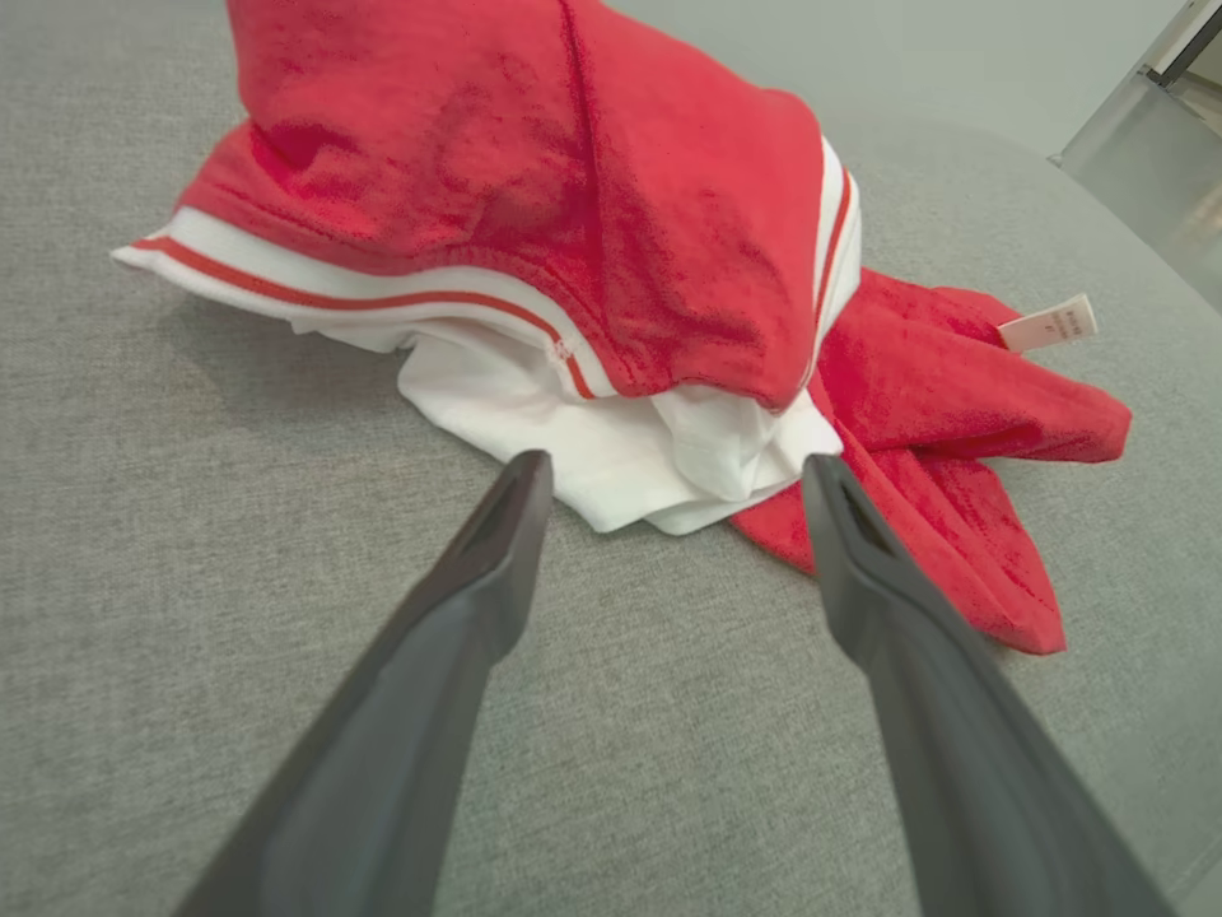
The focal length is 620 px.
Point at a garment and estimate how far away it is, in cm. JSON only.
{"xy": [513, 208], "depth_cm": 13.8}
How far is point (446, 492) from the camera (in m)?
0.17
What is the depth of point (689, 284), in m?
0.14
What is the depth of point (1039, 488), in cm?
26.0
